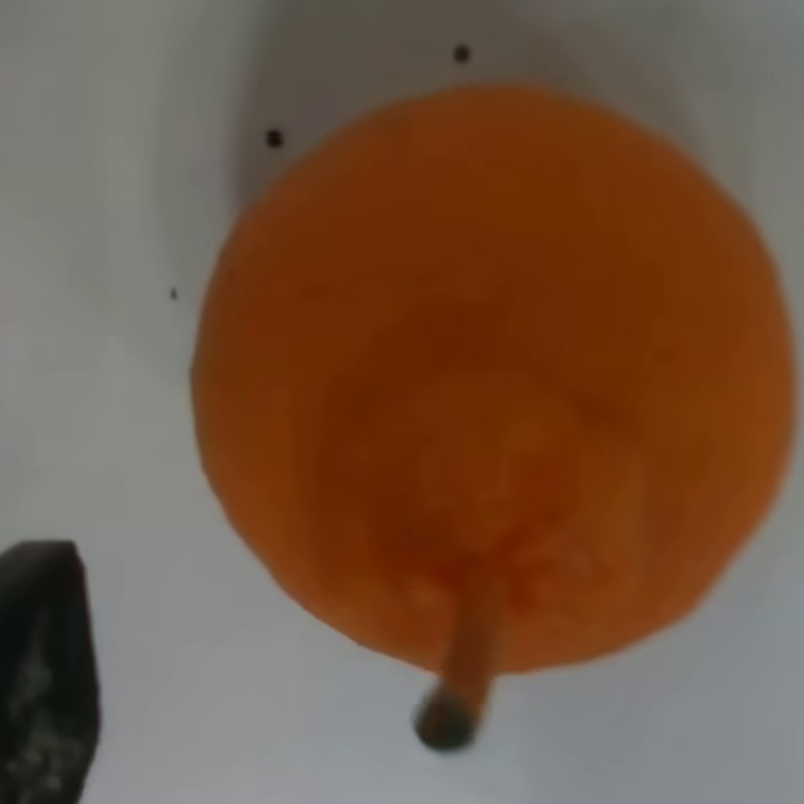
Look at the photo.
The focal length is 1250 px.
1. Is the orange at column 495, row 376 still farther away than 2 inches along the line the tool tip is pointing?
No.
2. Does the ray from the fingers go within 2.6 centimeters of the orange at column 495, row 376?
Yes.
